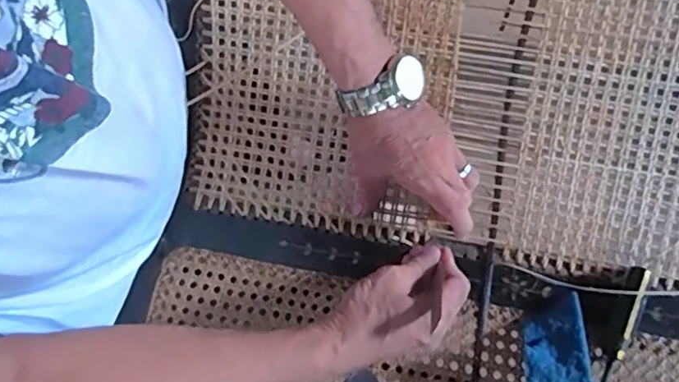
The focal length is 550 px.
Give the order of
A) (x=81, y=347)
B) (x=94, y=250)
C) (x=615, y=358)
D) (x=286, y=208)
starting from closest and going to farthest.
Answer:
(x=81, y=347) → (x=94, y=250) → (x=615, y=358) → (x=286, y=208)

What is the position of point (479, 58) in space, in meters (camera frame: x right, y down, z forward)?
(0.129, -0.122, 0.501)

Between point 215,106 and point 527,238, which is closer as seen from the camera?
point 527,238

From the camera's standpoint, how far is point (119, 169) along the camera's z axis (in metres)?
0.35

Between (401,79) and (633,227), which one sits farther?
(633,227)

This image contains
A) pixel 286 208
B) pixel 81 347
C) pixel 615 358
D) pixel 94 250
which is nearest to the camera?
pixel 81 347

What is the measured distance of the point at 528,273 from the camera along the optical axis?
0.52 m

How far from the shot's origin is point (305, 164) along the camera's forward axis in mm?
556

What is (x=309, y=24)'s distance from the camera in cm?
42.6

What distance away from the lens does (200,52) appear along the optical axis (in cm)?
56.7

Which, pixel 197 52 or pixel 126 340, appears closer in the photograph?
pixel 126 340

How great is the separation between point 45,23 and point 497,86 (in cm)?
36.2

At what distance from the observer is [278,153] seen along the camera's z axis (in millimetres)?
562

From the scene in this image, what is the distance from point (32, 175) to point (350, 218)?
29.7cm

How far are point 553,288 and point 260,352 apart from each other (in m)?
0.28

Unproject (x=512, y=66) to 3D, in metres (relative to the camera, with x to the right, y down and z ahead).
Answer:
(0.159, -0.114, 0.495)

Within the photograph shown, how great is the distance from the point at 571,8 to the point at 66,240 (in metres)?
0.45

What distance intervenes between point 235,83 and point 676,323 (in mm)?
481

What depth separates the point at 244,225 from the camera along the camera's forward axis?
0.57m

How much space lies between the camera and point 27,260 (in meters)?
0.38

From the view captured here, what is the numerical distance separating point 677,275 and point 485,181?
0.20 m

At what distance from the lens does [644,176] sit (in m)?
0.49

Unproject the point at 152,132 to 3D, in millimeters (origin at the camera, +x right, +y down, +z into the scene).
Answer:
(-125, -39, 379)
